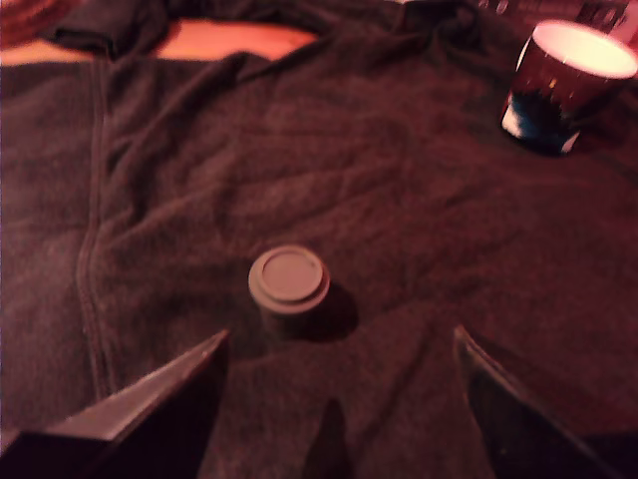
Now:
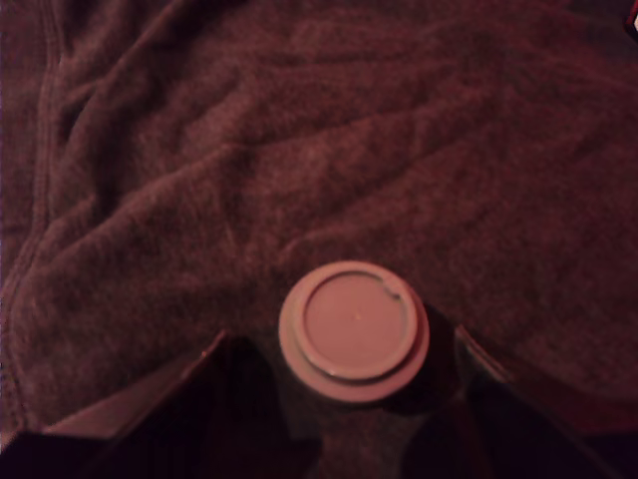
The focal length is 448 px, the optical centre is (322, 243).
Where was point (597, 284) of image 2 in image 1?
[443, 280]
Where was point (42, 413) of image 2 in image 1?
[108, 322]
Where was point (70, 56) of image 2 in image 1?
[111, 117]
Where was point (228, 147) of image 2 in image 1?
[219, 184]
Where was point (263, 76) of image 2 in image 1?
[244, 140]
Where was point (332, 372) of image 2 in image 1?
[275, 297]
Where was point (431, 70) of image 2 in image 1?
[357, 145]
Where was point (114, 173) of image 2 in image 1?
[144, 195]
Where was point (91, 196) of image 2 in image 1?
[129, 208]
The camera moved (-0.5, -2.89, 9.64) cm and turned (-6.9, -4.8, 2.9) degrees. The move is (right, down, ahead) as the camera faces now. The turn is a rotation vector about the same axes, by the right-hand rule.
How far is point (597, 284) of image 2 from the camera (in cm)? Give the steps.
Match in image 1: (443, 280)
Lens distortion: small
Corrected for the turn = (443, 280) rotated by (6.9, 4.8, -2.9) degrees = (484, 219)
Shift in x = 484 - 597 = -113 px
Pixels from centre = 484 - 322 = 162 px
Depth = (focal length × move right - pixels from centre × move ahead) / shift = (448 × (-0.5) - 162 × 9.64) / (-113) = (-224 - 1561.68) / (-113) = -1785.68 / (-113) = 15.8 cm
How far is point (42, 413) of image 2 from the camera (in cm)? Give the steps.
Match in image 1: (108, 322)
Lens distortion: small
Corrected for the turn = (108, 322) rotated by (6.9, 4.8, -2.9) degrees = (158, 275)
Shift in y = 275 - 413 = -138 px
Pixels from centre = 275 - 243 = 32 px
Depth = (focal length × move down - pixels from centre × move ahead) / shift = (448 × (-2.89) - 32 × 9.64) / (-138) = (-1294.72 - 308.48) / (-138) = -1603.2 / (-138) = 11.6 cm
